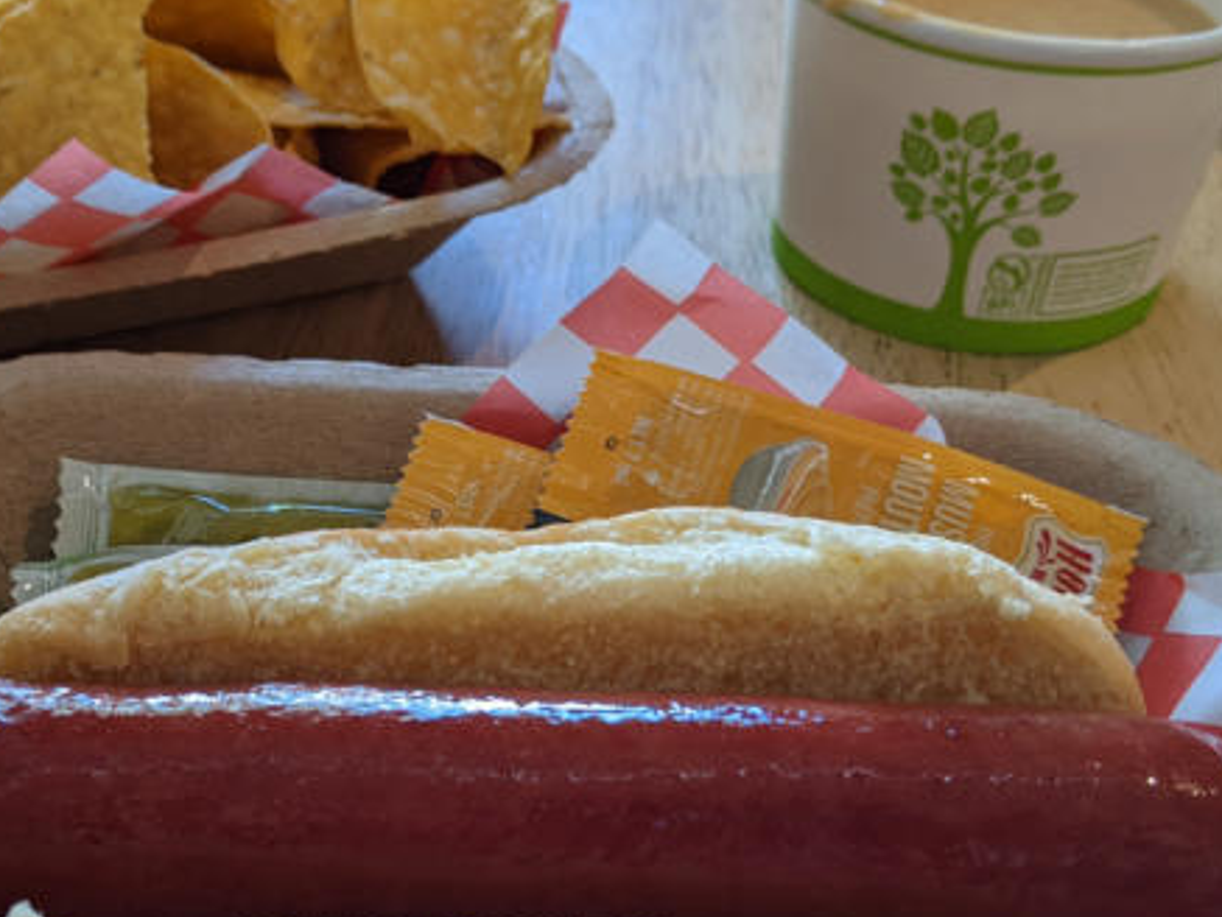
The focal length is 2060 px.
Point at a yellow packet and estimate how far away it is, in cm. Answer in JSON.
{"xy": [823, 476], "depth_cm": 30.2}
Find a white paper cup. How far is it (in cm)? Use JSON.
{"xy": [1002, 113], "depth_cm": 34.6}
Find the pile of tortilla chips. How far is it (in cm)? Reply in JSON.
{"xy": [1, 51], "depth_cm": 34.3}
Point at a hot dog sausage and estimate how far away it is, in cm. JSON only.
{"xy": [557, 814], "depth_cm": 24.8}
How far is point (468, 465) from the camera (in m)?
0.305
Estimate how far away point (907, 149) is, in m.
0.359
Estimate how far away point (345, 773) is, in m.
0.248
